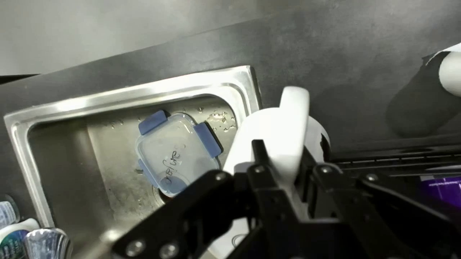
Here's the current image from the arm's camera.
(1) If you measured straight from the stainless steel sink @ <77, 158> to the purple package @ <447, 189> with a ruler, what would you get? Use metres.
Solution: approximately 0.721 m
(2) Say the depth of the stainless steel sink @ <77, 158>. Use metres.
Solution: approximately 0.663 m
